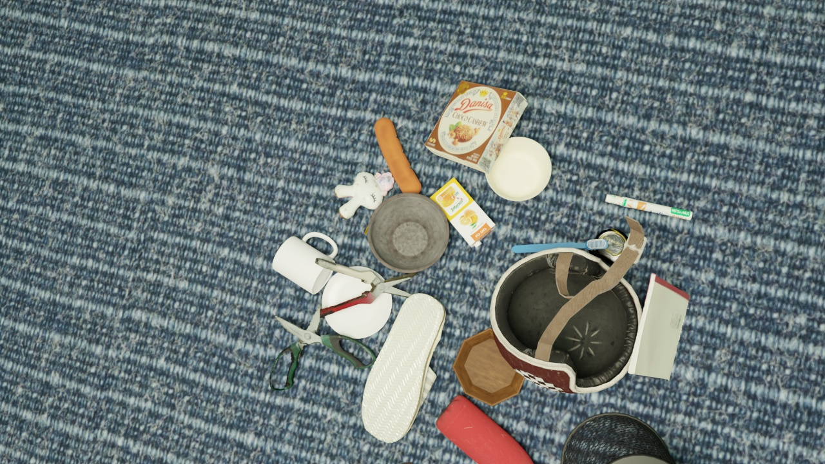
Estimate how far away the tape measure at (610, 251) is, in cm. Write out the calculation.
Edge pixels: (617, 230), (601, 257)
Physical span across the view ~ 5.6 cm
Apparent span = sqrt((617 - 601)**2 + (257 - 230)**2) = 31 px
Focal length ~ 590 px
Depth = focal length * physical span / apparent span = 590 * 5.6 / 31 = 106.6 cm
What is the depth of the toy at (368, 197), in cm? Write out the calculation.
Edge pixels: (337, 197), (393, 178)
Physical span across the view ~ 11.3 cm
Apparent span = sqrt((393 - 337)**2 + (197 - 178)**2) = 59 px
Depth = focal length * physical span / apparent span = 590 * 11.3 / 59 = 113.0 cm
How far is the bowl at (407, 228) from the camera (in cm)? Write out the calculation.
Edge pixels: (366, 232), (450, 232)
Physical span across the view ~ 15.3 cm
Apparent span = 450 - 366 = 84 px
Depth = focal length * physical span / apparent span = 590 * 15.3 / 84 = 107.5 cm
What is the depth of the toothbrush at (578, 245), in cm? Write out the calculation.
Edge pixels: (511, 248), (608, 243)
Physical span across the view ~ 17.2 cm
Apparent span = sqrt((608 - 511)**2 + (248 - 243)**2) = 97 px
Depth = focal length * physical span / apparent span = 590 * 17.2 / 97 = 104.6 cm
